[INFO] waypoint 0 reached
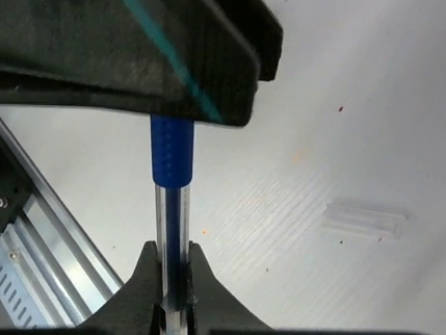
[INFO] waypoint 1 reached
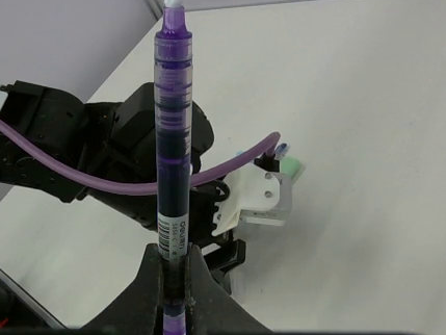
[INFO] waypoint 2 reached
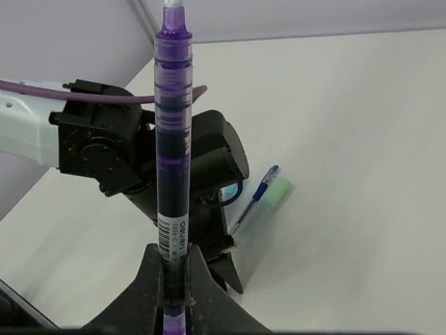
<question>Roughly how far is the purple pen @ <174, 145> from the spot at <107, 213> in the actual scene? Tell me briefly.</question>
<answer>About 626 mm apart.</answer>
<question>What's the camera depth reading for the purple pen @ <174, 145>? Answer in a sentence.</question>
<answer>It's roughly 107 mm from the lens.</answer>
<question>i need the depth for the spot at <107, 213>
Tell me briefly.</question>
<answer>Somewhere near 697 mm.</answer>
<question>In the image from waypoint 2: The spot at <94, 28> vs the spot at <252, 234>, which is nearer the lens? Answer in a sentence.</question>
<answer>The nearer one is the spot at <252, 234>.</answer>
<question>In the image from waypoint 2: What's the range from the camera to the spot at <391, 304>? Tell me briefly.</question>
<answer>Around 423 mm.</answer>
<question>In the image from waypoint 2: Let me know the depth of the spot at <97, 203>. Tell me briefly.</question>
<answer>728 mm from the camera.</answer>
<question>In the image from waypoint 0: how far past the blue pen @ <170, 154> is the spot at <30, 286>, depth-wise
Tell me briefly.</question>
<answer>About 275 mm.</answer>
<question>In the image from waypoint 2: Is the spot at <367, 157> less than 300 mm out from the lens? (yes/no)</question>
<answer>no</answer>
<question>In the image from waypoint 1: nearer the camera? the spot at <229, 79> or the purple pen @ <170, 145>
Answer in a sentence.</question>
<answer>The purple pen @ <170, 145> is closest.</answer>
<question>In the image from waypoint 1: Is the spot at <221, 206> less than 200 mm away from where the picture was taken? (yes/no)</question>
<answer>no</answer>
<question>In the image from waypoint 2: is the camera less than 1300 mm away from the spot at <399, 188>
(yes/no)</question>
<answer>yes</answer>
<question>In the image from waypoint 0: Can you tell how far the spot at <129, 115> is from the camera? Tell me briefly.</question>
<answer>Roughly 341 mm from the viewpoint.</answer>
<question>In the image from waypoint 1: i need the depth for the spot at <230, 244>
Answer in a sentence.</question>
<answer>I'd estimate 369 mm.</answer>
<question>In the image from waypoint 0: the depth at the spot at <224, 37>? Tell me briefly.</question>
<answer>Estimated at 68 mm.</answer>
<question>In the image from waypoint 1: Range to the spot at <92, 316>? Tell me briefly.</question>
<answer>Close to 514 mm.</answer>
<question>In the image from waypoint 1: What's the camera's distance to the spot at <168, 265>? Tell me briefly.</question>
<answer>Depth: 117 mm.</answer>
